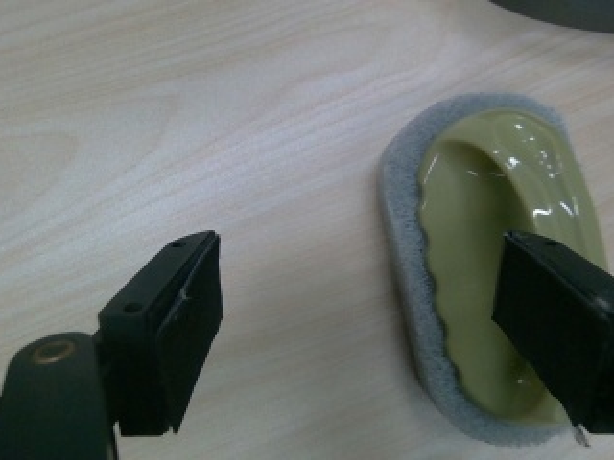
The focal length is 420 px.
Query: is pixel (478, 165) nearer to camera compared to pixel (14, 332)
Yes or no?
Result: yes
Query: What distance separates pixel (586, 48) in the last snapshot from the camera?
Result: about 0.186 m
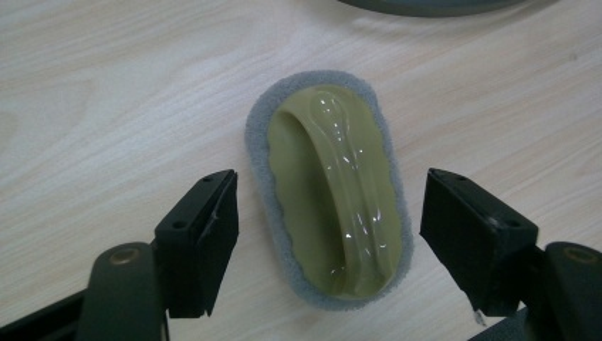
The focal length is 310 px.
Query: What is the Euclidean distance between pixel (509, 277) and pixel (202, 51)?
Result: about 0.175 m
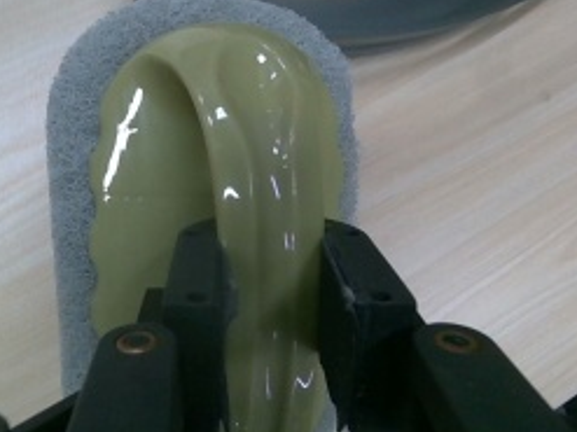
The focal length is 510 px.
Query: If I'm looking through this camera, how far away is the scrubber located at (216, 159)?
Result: about 0.090 m
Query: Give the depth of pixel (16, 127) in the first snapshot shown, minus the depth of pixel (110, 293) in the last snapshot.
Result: 0.060 m
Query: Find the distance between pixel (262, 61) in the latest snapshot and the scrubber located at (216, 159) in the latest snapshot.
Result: about 0.021 m
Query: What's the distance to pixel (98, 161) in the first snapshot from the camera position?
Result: about 0.167 m
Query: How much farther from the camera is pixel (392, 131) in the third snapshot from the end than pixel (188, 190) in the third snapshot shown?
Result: 0.077 m
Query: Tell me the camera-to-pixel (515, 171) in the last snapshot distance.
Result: about 0.266 m
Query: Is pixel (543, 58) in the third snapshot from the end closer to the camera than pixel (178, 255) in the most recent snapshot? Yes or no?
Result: no
